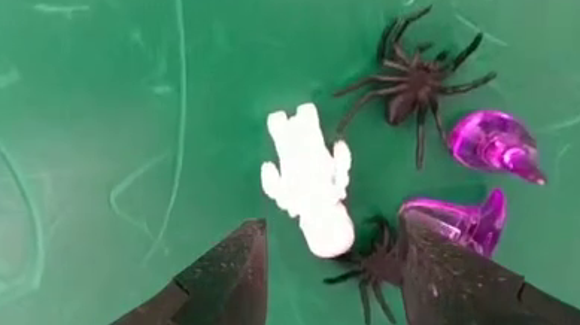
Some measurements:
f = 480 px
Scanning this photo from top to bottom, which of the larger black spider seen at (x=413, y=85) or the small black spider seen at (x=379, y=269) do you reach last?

the small black spider

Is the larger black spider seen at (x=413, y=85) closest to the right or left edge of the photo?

right

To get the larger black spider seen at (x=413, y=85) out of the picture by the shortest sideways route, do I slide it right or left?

right

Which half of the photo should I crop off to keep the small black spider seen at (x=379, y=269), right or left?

left

